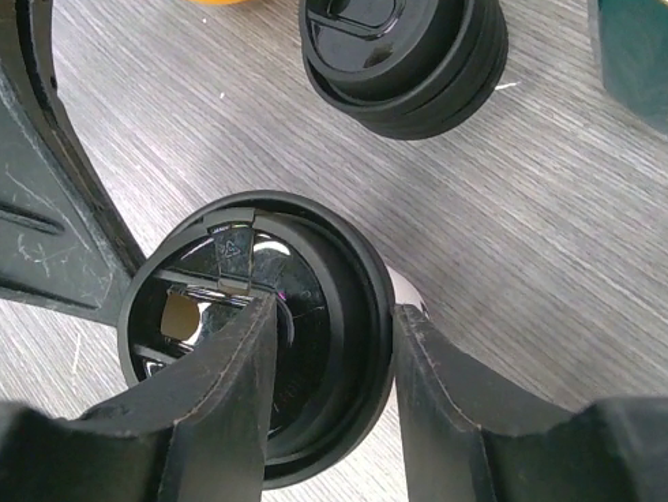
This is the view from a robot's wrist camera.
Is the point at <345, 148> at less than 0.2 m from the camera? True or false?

false

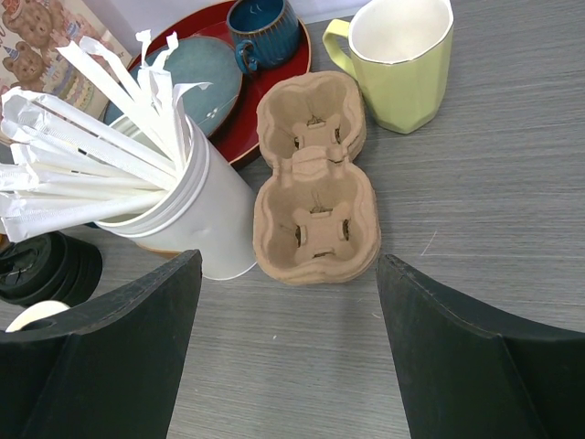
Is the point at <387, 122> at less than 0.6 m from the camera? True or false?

true

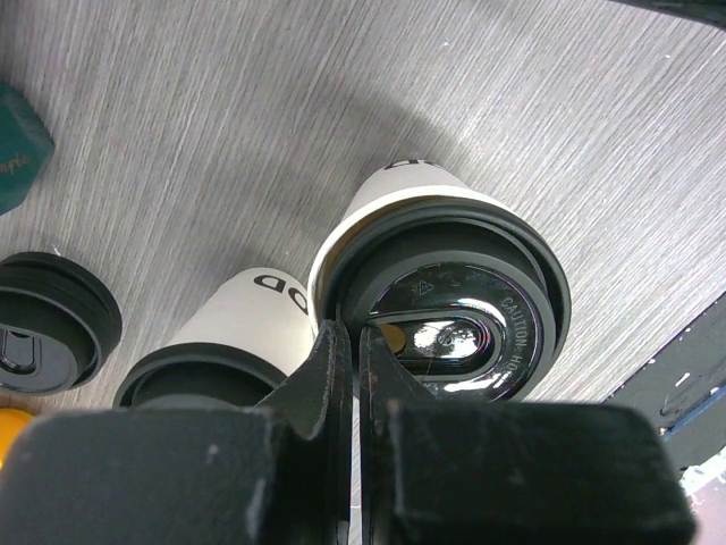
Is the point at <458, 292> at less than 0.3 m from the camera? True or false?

true

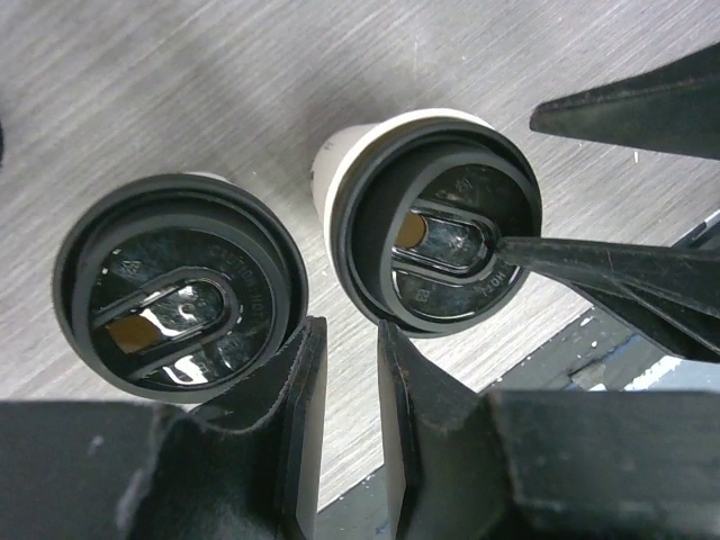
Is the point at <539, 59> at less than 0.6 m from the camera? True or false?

true

